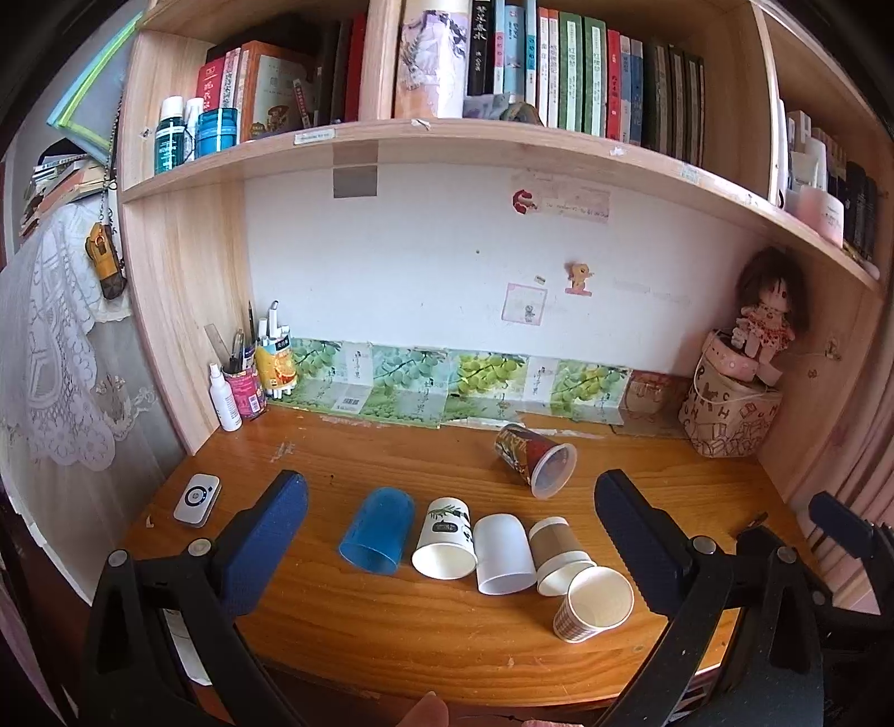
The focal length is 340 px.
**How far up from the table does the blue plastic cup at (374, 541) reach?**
Its top is 2.2 in up.

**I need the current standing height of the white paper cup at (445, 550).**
I'd say 2.7 in.

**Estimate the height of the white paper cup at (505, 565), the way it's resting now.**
Its top is 2.1 in up.

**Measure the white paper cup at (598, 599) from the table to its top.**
It's 3.3 in tall.

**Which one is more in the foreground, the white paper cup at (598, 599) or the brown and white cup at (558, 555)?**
I'd say the white paper cup.

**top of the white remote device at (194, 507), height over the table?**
It reaches 0.7 in.

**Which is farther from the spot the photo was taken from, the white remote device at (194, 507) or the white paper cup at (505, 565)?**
The white remote device is further.

